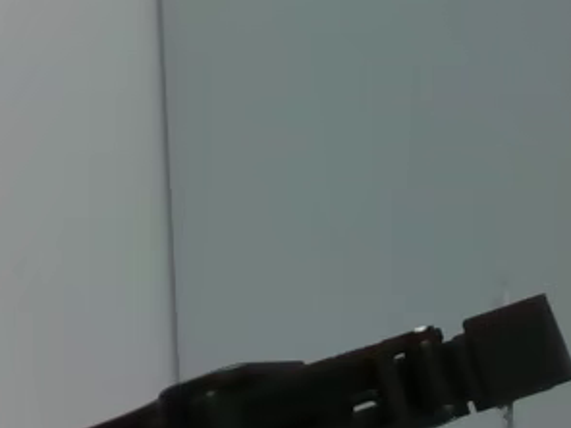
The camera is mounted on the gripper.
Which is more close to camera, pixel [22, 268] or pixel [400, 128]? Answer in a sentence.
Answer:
Pixel [400, 128] is the nearer one.
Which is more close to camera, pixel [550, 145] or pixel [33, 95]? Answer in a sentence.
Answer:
Pixel [550, 145] is the nearer one.
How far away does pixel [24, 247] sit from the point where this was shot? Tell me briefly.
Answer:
About 82.5 centimeters.
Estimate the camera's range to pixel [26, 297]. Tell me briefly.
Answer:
Around 82.2 centimeters.
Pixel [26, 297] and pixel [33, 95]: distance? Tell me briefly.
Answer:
Approximately 14.4 centimeters.
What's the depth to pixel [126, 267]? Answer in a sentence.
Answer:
I'd say 86.4 centimeters.
